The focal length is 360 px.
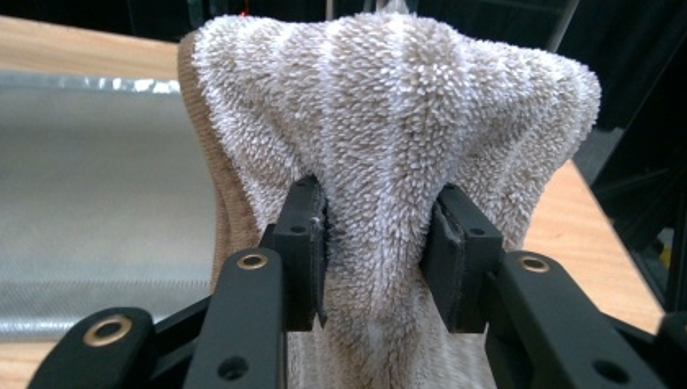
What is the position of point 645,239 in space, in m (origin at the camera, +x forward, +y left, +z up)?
(1.101, -0.941, -0.140)

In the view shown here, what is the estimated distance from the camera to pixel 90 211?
0.693 ft

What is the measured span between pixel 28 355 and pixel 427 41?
7.59 inches

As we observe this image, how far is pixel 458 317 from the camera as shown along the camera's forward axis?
7.9 cm

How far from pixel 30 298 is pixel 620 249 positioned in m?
0.332

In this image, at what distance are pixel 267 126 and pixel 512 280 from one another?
0.227 feet

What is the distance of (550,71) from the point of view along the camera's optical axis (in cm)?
9.3

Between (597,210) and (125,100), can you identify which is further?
(125,100)

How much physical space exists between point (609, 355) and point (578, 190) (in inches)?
10.54

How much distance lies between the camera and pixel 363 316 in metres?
0.093

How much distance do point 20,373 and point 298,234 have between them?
5.89 inches

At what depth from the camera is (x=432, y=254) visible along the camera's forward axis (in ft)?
0.290

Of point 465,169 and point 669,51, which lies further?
point 669,51

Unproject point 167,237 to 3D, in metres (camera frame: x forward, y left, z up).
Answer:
(0.201, 0.100, -0.025)

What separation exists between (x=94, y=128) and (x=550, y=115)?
0.317 metres

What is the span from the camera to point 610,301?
0.195m

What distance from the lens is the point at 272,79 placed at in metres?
0.090

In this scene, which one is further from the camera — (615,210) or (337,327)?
(615,210)

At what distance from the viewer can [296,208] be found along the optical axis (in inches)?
3.31

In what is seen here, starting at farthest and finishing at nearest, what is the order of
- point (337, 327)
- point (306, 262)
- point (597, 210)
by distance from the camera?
point (597, 210), point (337, 327), point (306, 262)

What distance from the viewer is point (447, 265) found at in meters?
0.080

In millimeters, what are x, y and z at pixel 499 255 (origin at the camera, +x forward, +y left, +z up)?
(76, -33, -13)

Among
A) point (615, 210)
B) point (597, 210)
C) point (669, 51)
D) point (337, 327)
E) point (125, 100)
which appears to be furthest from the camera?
point (669, 51)
